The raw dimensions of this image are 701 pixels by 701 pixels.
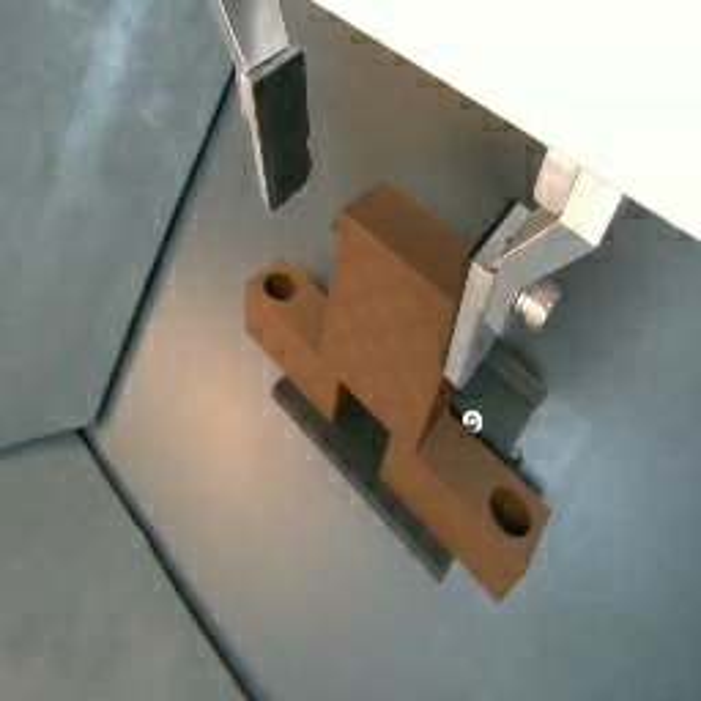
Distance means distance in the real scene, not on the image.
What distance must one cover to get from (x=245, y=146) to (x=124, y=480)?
22.2 cm

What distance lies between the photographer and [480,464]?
0.676 ft

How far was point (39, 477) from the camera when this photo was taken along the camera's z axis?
0.34 m

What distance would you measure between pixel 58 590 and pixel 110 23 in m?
0.30

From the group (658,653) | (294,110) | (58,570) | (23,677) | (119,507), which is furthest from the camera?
(119,507)

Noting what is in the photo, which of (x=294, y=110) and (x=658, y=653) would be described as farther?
(x=658, y=653)

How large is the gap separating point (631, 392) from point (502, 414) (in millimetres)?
61

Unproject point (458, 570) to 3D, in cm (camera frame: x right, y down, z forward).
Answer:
(6.5, 9.3, 23.8)

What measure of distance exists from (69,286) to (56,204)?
4.6cm

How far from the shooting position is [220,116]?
0.32 m

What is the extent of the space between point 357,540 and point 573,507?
0.12 meters

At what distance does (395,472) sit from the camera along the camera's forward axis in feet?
0.71

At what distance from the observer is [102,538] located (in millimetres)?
323

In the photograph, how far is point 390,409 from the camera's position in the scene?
20.0cm

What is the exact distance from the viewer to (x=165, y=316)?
334 millimetres

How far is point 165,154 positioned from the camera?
0.31 metres

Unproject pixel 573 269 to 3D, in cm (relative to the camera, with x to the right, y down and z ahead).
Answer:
(12.0, -3.1, 22.1)

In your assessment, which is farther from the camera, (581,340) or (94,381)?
(94,381)

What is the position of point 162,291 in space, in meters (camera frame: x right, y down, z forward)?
(-0.142, -0.035, 0.337)

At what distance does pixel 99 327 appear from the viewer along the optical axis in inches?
13.16

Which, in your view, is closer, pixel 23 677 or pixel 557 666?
pixel 557 666

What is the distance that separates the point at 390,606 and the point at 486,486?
94 mm

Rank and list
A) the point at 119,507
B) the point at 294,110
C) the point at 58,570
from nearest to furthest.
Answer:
the point at 294,110 → the point at 58,570 → the point at 119,507
